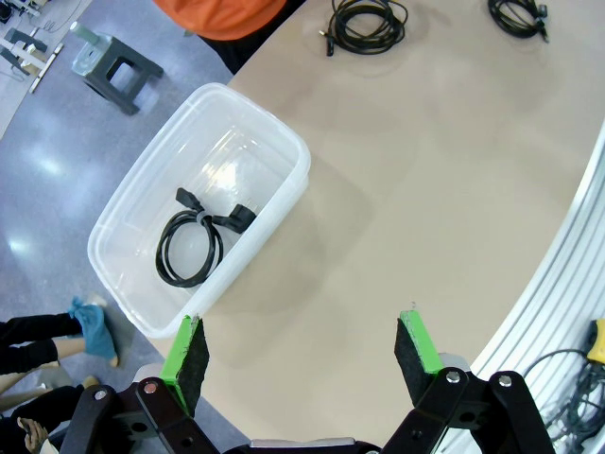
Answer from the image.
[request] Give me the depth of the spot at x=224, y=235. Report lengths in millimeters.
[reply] 525 millimeters
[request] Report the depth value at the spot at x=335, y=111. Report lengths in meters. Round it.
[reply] 0.52 meters
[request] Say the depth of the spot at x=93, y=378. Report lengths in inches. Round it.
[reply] 61 inches
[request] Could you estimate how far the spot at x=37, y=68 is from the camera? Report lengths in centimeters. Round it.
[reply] 210 centimeters
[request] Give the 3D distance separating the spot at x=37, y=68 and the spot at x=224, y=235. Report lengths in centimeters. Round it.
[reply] 306 centimeters
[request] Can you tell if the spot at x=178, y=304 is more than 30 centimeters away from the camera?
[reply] yes
